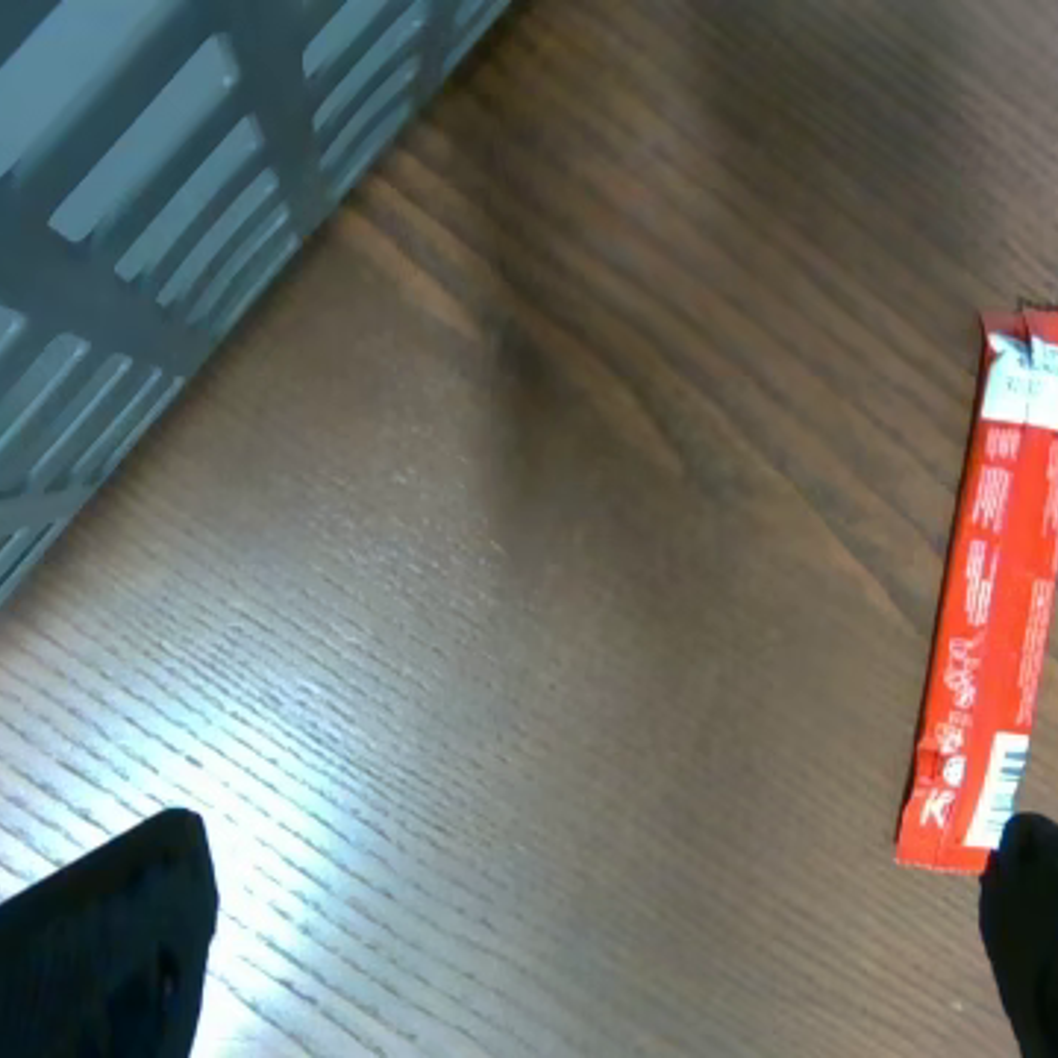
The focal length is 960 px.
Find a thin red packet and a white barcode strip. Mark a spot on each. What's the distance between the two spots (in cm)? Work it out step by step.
Thin red packet: pixel (1038, 342), depth ≈ 26.2 cm
White barcode strip: pixel (1012, 745), depth ≈ 25.9 cm
Difference across the image ≈ 11.1 cm
Depth difference = 26.2 - 25.9 = 0.3 cm
Straight-line distance = √(difference across the image² + depth difference²) = √(11.1² + 0.3²) = 11.1 cm
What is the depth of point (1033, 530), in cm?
25.9
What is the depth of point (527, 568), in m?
0.250
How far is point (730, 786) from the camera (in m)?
0.258
